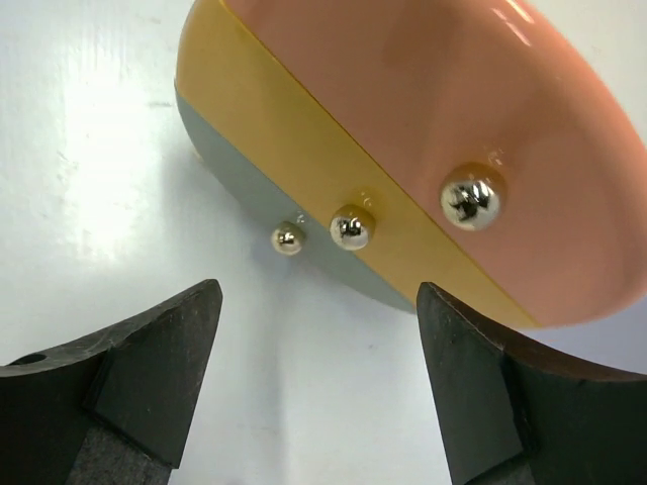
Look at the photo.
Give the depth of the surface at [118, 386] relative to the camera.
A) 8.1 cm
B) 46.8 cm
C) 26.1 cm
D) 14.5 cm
A)
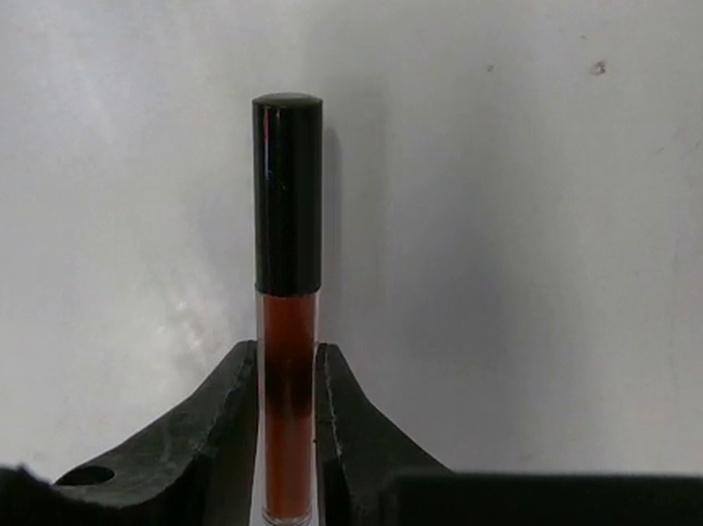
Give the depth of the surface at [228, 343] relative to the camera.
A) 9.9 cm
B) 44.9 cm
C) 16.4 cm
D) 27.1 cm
C)
